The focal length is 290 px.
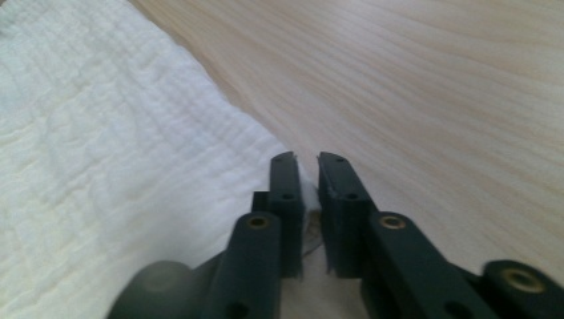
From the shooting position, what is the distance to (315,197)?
0.093 m

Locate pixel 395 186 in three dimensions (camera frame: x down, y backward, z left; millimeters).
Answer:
(11, -111, -44)

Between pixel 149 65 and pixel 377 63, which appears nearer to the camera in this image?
pixel 377 63

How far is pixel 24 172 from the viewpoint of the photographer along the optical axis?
12.9 cm

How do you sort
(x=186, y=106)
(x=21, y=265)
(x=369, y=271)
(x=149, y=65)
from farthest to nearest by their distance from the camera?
(x=149, y=65) → (x=186, y=106) → (x=21, y=265) → (x=369, y=271)

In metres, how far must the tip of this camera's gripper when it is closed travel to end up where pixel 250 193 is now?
0.025

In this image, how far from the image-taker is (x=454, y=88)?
0.129 meters

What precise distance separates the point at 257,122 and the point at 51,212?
86mm

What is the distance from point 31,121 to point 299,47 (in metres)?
0.152

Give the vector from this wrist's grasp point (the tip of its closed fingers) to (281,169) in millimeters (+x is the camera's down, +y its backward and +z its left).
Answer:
(-3, 25, 9)

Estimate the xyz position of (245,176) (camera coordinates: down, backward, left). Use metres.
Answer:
(0.006, -0.103, 0.013)

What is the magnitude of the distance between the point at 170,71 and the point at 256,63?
0.159 feet

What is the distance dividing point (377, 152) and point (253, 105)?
6.3 cm

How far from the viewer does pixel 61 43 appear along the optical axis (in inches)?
7.52

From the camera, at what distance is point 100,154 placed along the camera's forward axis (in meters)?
0.123

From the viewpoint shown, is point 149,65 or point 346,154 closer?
point 346,154

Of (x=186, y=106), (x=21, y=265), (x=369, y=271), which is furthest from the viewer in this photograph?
(x=186, y=106)

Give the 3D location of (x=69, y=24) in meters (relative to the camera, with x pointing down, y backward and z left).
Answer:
(-0.094, -0.201, 0.148)

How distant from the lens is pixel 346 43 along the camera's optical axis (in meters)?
0.154

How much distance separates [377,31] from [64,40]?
20.1cm

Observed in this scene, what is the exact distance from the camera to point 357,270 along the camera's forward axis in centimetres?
7.4

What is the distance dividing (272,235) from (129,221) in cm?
6.1

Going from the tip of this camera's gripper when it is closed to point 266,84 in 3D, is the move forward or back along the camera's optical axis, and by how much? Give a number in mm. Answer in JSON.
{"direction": "forward", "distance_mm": 36}

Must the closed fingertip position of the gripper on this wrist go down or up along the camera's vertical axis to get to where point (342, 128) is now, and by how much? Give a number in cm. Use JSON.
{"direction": "up", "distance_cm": 2.0}

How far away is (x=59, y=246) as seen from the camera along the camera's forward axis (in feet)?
0.318

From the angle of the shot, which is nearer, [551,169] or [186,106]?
[551,169]

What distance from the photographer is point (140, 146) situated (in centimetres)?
12.1
